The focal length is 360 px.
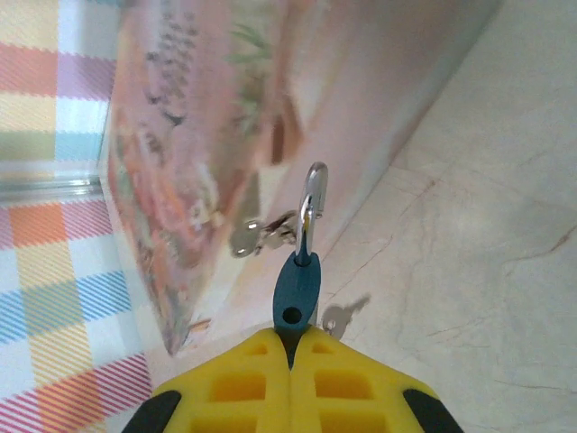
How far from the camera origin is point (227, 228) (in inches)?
5.73

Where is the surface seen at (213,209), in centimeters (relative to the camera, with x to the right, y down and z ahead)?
(-3.1, -0.3, 15.4)

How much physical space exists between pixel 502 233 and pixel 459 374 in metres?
0.07

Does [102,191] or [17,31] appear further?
[102,191]

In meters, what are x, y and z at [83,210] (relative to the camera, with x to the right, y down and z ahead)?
(-0.438, -0.015, 0.767)

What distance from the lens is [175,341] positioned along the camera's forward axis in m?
0.21

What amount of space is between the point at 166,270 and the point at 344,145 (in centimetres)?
13.2

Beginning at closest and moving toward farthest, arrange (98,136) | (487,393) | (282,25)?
(282,25) < (487,393) < (98,136)

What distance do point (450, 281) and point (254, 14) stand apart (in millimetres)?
137

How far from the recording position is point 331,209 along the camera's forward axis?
179 mm

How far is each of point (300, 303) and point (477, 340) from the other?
0.355 feet

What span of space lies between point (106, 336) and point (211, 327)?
58.0 centimetres

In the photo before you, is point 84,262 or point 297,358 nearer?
point 297,358

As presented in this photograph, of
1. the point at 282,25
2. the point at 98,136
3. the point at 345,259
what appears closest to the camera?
the point at 282,25

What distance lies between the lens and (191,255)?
0.18m

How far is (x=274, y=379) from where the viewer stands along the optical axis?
68 mm

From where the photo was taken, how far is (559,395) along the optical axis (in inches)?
5.26

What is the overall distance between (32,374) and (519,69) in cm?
76.2

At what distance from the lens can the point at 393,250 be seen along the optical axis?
0.606ft

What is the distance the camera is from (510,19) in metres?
0.13

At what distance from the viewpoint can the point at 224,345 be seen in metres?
0.36

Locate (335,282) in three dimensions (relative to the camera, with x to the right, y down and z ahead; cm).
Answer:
(3.2, 4.1, 22.2)

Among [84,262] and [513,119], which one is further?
[84,262]
